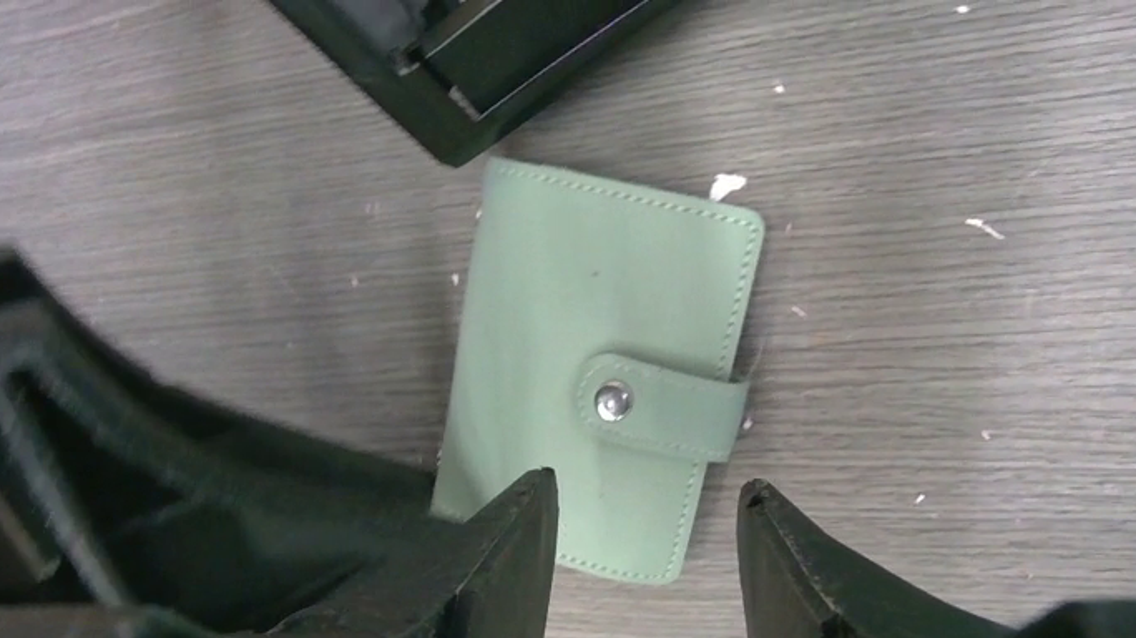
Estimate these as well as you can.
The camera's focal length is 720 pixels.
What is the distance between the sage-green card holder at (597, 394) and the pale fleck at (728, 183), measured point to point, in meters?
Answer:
Close to 0.06 meters.
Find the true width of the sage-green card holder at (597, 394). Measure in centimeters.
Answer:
About 8 centimeters across.
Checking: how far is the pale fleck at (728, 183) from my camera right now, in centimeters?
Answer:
Approximately 19 centimeters.
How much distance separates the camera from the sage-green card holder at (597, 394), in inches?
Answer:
Roughly 7 inches from the viewpoint.
